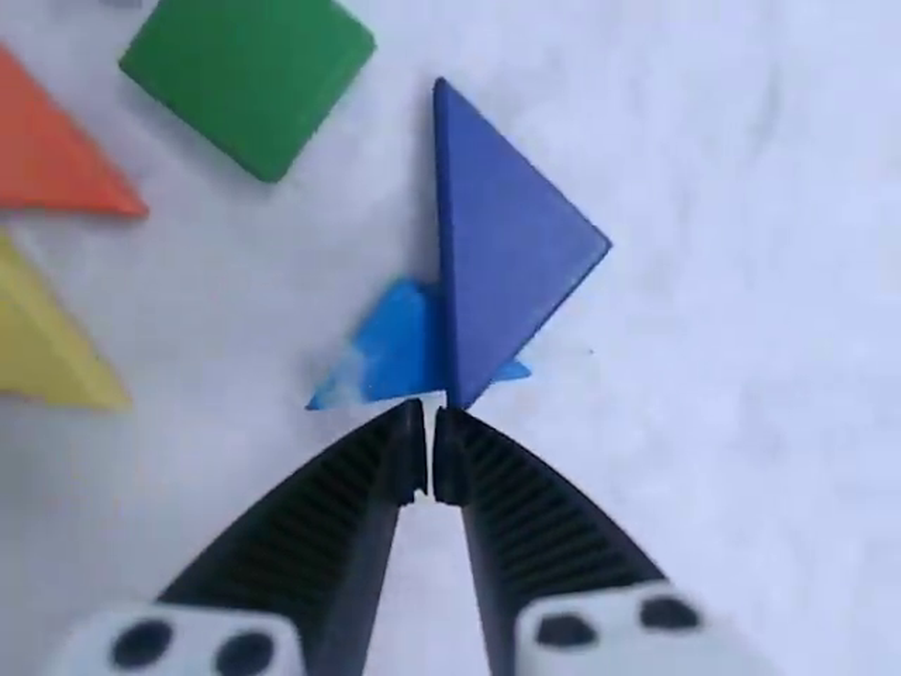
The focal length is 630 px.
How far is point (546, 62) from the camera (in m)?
0.128
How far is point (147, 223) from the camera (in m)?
0.136
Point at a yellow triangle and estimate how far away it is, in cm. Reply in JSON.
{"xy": [51, 365], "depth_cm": 13.8}
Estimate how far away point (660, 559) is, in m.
0.146
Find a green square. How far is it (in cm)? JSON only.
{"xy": [251, 71], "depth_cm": 12.2}
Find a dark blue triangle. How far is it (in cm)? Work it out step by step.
Position in the image: (521, 247)
Endpoints: (441, 244), (604, 235)
Apparent size = sqrt((604 - 441)^2 + (244 - 235)^2) = 163 px
Actual size: about 3.3 cm
Distance = focal length * actual size / apparent size = 630 * 3.3 / 163 = 12.8 cm
